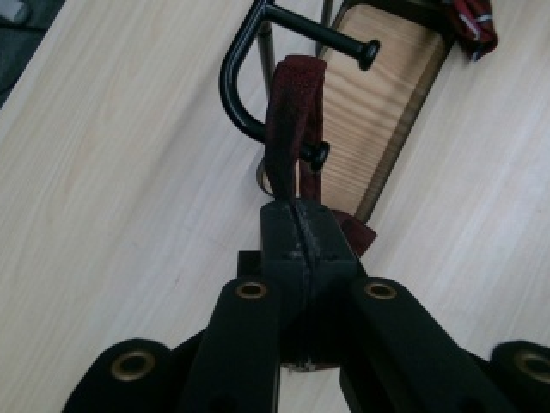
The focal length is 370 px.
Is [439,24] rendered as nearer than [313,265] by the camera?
No

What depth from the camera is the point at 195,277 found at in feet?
1.09

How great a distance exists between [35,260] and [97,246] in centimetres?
6.6

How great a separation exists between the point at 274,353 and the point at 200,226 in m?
0.29

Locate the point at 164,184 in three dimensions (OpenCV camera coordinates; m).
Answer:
(-0.104, -0.020, 0.346)

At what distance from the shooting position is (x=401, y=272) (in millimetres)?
318

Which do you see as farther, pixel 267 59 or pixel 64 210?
pixel 64 210

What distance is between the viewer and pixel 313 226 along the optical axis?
0.323 feet

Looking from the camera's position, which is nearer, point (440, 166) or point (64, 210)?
point (440, 166)

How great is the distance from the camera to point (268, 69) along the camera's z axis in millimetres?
207

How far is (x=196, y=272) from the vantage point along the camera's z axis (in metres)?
0.33

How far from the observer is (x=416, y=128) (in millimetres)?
333

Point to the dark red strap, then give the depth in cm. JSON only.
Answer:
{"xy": [291, 121], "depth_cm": 11.9}

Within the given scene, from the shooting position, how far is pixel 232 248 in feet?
1.09

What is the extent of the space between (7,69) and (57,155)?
98.2cm

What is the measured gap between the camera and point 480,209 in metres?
0.32

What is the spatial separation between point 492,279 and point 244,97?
0.27 meters

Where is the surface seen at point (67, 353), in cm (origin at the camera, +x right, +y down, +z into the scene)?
(-19.3, 13.7, 33.7)
